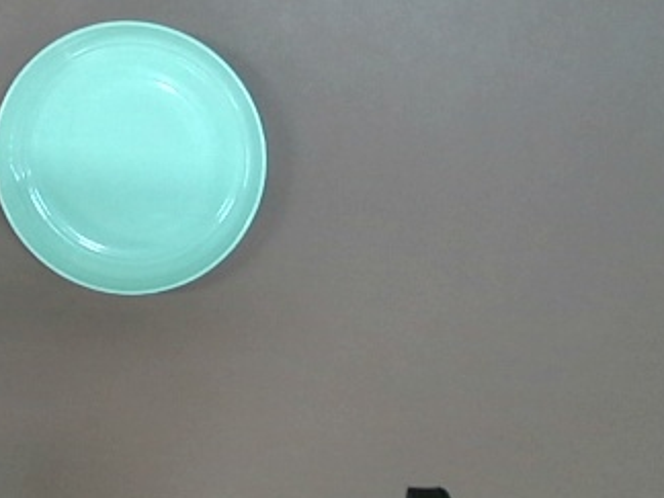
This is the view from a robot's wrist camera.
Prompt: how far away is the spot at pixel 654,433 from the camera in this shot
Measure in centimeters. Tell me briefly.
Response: From the viewpoint of this photo, the spot at pixel 654,433 is 67.6 cm away.

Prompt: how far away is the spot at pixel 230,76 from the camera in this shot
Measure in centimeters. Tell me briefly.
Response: From the viewpoint of this photo, the spot at pixel 230,76 is 55.4 cm away.

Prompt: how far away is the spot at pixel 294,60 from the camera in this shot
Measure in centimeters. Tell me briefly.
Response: From the viewpoint of this photo, the spot at pixel 294,60 is 57.8 cm away.

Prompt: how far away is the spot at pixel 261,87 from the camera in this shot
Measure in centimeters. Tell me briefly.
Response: From the viewpoint of this photo, the spot at pixel 261,87 is 58.0 cm away.

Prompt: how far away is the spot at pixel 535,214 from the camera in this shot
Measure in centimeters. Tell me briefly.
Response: From the viewpoint of this photo, the spot at pixel 535,214 is 62.5 cm away.

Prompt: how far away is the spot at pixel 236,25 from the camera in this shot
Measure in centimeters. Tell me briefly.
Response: From the viewpoint of this photo, the spot at pixel 236,25 is 56.8 cm away.

